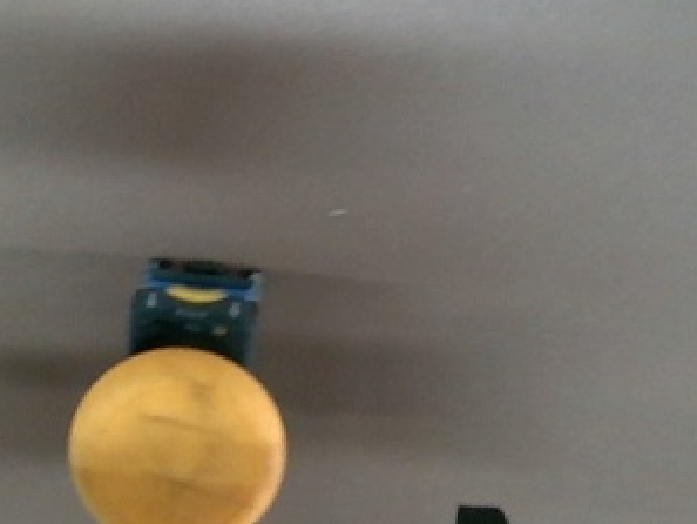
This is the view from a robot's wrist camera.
The yellow cap at (x=177, y=452) appears at a camera distance of 6 in.
The distance between the camera and the spot at (x=437, y=442) comes out to 10 in.
The picture puts the spot at (x=538, y=163) at a depth of 9 in.
From the lens, the spot at (x=261, y=353) is about 9 in away.
